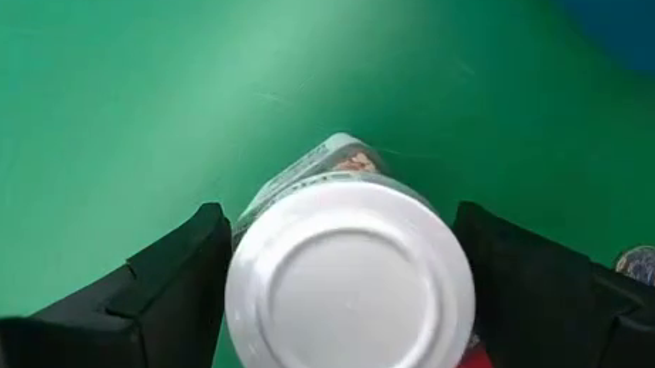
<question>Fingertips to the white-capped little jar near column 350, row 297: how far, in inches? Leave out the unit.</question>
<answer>1.1</answer>
